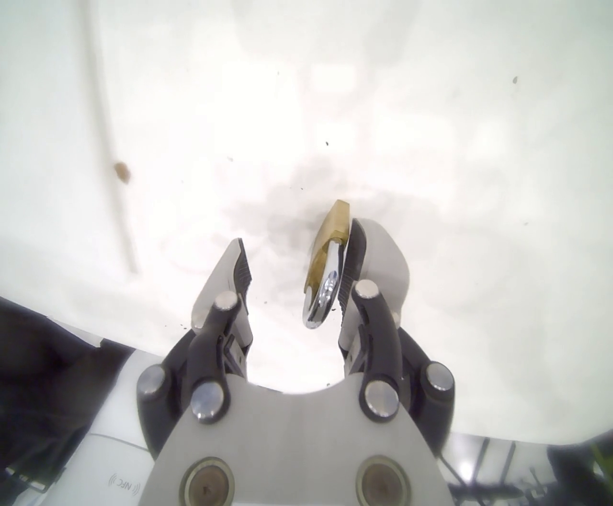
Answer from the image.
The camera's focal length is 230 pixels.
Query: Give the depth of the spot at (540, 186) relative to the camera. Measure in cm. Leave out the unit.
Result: 10.1
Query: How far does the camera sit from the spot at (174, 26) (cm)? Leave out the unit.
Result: 9.0
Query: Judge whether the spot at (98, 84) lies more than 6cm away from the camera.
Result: yes
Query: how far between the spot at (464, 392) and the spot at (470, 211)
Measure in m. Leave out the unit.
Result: 0.202
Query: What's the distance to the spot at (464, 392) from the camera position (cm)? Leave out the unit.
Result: 21.3
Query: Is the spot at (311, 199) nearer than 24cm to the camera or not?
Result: yes
